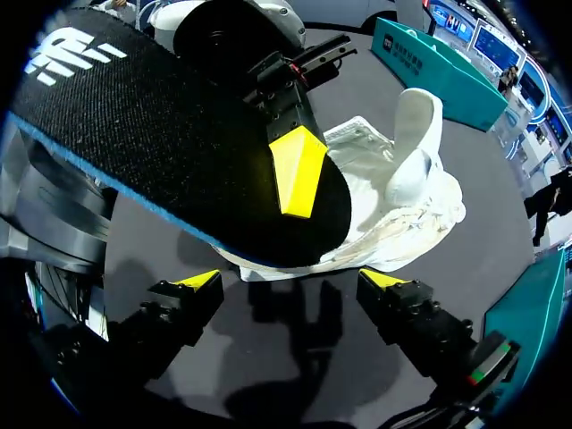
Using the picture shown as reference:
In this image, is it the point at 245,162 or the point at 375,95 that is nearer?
the point at 245,162

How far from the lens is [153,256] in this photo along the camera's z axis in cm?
19.5

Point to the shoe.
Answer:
(397, 191)

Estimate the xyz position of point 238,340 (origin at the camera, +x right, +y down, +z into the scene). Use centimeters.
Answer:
(-5.5, 14.3, 15.9)

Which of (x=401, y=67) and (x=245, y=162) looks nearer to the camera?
(x=245, y=162)

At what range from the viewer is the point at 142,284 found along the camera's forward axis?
0.179 meters

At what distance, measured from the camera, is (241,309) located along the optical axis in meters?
0.173

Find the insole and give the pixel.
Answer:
[170, 133]

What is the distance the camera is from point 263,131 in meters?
0.087

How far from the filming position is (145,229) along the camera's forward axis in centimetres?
21.0

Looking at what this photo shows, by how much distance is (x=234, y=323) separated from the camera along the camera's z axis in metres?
0.167

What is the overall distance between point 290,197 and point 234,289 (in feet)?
0.492

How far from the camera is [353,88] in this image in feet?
1.047

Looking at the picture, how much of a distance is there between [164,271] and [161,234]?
50 mm

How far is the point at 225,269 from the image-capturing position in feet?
0.627

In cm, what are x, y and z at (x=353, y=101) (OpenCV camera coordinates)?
(11.7, -19.3, 29.9)

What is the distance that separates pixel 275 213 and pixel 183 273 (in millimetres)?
177

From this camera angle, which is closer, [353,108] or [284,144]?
[284,144]

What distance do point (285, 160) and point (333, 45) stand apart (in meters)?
0.088
